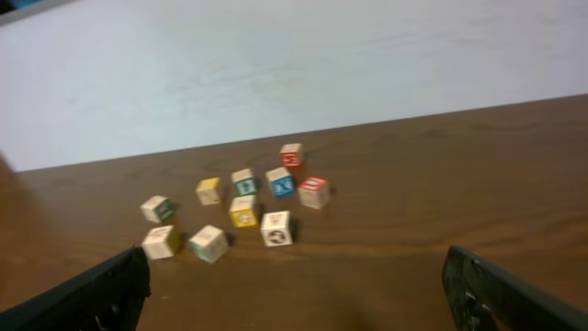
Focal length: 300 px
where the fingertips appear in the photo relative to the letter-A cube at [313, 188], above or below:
Below
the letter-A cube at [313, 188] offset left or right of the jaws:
Right 2.8 centimeters
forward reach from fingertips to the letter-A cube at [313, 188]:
27.0 centimeters
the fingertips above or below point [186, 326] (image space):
Above
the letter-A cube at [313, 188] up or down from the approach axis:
Down
